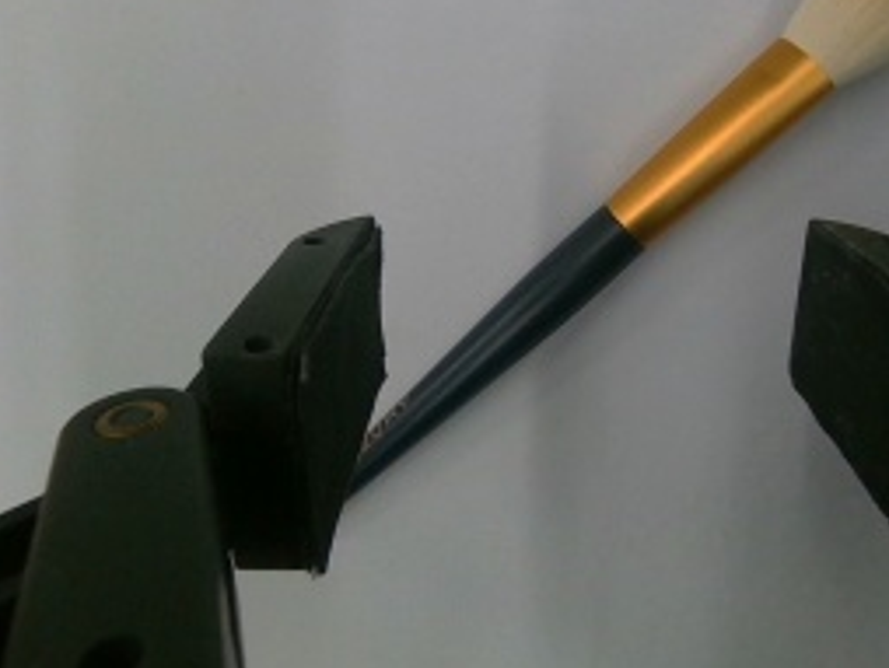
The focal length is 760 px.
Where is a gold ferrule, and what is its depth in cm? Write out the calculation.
Location: (778, 85)
Opposite edges: (623, 221), (811, 59)
Size in pixels = √((811 - 623)² + (221 - 59)²) = 248 px
True size ≈ 4.6 cm
Depth = focal length × true size / size in pixels = 760 × 4.6 / 248 = 14.1 cm
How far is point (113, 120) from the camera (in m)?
0.181
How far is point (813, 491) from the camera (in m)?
0.158
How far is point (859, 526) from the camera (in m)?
0.157
